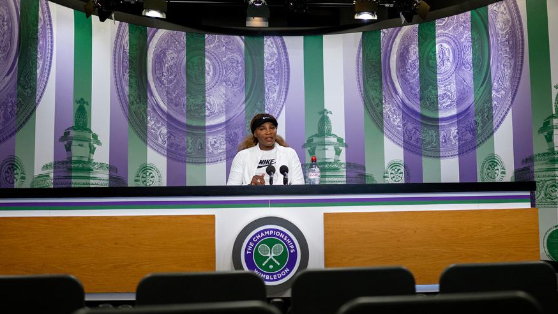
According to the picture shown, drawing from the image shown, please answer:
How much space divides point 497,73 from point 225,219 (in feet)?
13.3

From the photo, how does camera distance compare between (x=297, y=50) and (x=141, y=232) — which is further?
(x=297, y=50)

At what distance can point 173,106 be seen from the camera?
253 inches

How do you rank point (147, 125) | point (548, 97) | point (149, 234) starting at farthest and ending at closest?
point (147, 125)
point (548, 97)
point (149, 234)

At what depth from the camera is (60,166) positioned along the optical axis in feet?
18.3

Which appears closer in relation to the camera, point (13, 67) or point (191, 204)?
point (191, 204)

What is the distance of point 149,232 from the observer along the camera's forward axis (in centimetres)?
336

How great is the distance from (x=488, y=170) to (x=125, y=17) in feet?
16.5

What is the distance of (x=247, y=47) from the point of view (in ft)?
21.7

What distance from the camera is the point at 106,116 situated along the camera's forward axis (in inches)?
237

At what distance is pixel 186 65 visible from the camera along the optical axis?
6.51 m

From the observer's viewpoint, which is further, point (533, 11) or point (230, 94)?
point (230, 94)

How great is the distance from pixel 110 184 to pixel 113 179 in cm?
9

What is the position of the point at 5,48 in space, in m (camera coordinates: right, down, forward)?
(-2.92, -1.16, 5.17)

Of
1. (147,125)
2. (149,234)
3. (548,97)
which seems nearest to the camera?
(149,234)

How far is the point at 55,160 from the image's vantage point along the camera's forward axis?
218 inches

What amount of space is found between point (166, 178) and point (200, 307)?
5541 mm

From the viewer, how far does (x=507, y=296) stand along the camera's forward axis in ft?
3.25

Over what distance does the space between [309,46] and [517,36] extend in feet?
8.66

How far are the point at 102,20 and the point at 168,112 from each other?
1462 millimetres

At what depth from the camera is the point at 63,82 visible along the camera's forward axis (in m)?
5.69

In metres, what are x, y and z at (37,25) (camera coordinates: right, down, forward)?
(-2.75, -1.50, 5.50)

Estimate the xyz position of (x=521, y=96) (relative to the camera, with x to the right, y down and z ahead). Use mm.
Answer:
(2796, -703, 5382)
